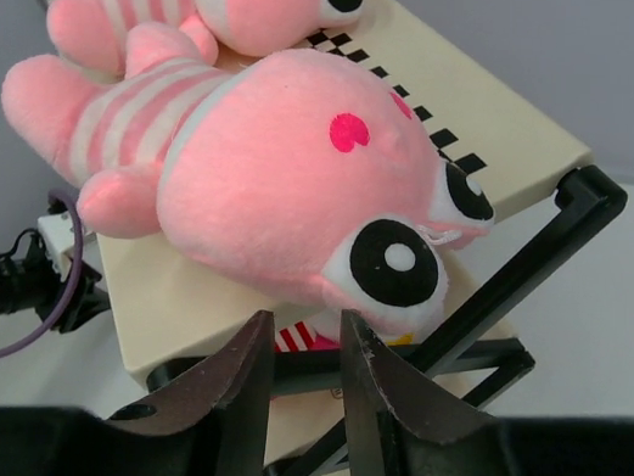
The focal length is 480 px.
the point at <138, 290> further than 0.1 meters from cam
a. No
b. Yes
b

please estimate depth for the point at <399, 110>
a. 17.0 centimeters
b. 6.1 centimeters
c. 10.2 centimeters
a

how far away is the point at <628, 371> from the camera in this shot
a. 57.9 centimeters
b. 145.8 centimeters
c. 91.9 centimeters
a

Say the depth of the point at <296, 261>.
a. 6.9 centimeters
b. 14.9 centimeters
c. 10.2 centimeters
b

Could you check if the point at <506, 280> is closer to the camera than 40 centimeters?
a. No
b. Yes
b

